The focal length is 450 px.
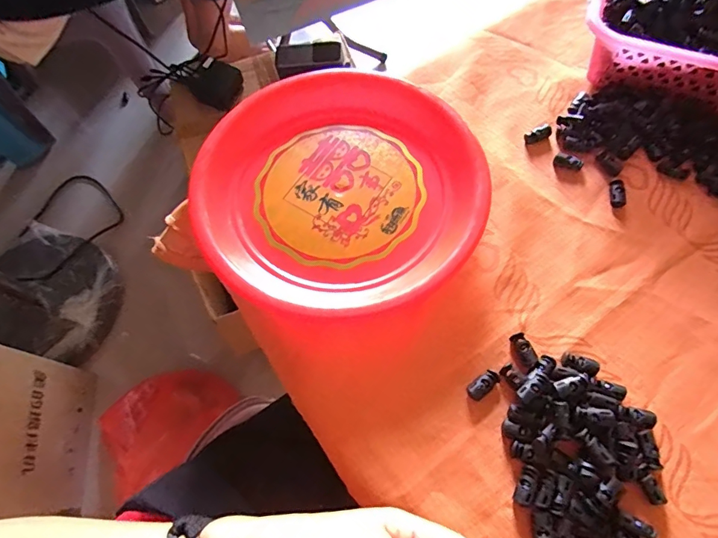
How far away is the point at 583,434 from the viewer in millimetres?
331

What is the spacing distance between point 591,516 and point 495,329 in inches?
5.77

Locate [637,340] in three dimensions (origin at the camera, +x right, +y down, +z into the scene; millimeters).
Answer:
(233, 60, 378)

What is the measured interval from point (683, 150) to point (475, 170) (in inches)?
8.62

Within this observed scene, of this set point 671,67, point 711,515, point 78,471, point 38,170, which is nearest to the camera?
point 711,515

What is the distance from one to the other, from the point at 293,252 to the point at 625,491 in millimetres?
310

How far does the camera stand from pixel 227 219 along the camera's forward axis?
1.307 feet

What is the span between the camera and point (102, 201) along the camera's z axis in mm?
1090

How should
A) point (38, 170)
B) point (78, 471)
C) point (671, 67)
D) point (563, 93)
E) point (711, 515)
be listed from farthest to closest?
point (38, 170)
point (78, 471)
point (563, 93)
point (671, 67)
point (711, 515)

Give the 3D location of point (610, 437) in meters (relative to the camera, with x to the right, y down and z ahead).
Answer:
(0.186, 0.125, 0.334)

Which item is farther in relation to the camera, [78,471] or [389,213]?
[78,471]

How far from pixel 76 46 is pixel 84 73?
4.91 inches

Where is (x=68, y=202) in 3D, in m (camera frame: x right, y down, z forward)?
(-0.687, -0.157, 1.069)

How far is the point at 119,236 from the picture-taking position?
1.07m

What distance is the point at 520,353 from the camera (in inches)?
14.50

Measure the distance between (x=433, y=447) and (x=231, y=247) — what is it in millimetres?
229

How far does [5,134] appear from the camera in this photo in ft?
3.66

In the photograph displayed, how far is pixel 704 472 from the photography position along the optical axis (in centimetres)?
33.7

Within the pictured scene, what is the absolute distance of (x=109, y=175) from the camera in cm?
111.6

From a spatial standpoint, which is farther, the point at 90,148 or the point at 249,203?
the point at 90,148

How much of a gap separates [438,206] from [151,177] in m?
0.90

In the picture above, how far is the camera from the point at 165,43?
1.22 meters

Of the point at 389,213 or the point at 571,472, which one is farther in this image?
the point at 389,213
